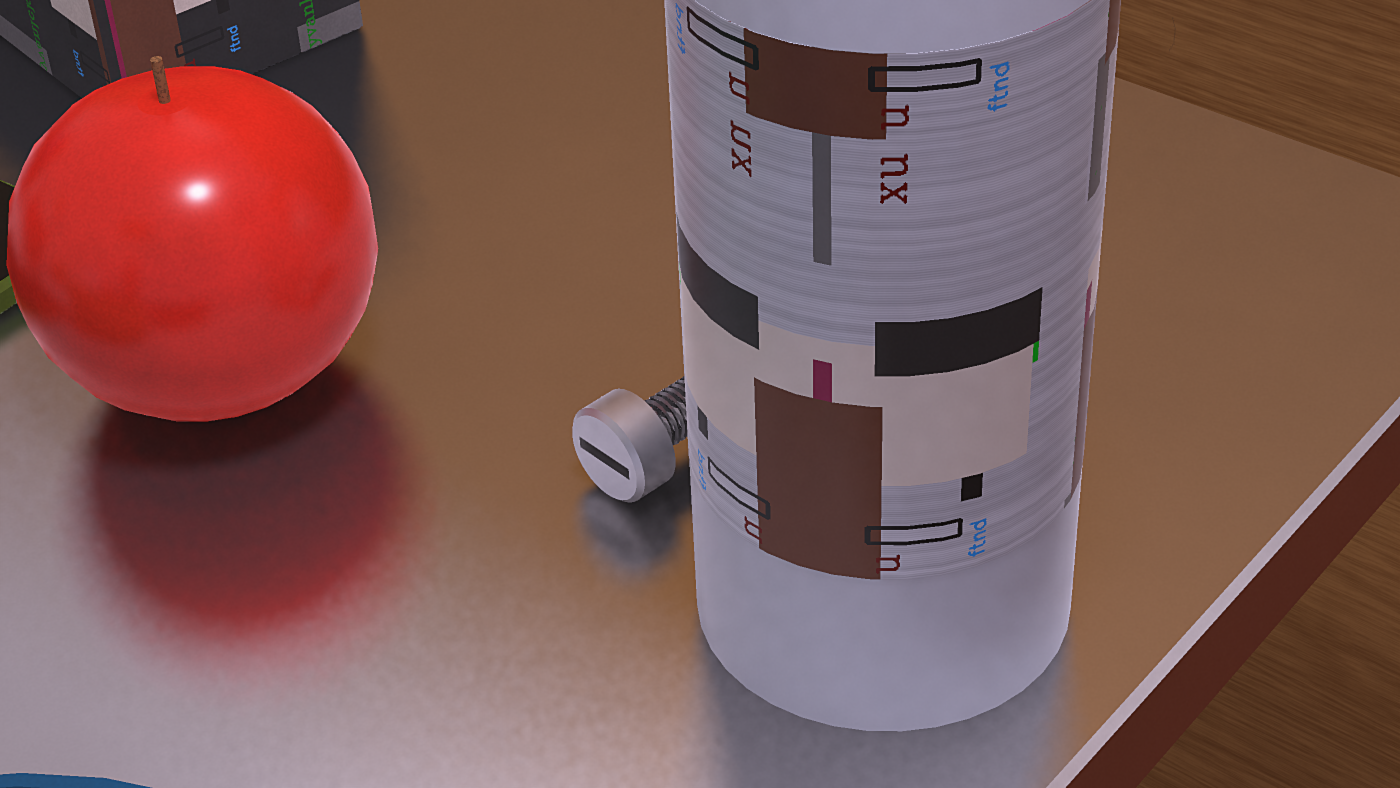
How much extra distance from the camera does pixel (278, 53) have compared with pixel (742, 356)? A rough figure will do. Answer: ~24 cm.
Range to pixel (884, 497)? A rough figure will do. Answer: ~42 cm.
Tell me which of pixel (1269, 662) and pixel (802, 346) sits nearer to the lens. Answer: Pixel (802, 346).
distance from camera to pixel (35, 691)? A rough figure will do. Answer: ~48 cm.
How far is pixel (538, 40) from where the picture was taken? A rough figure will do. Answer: ~67 cm.
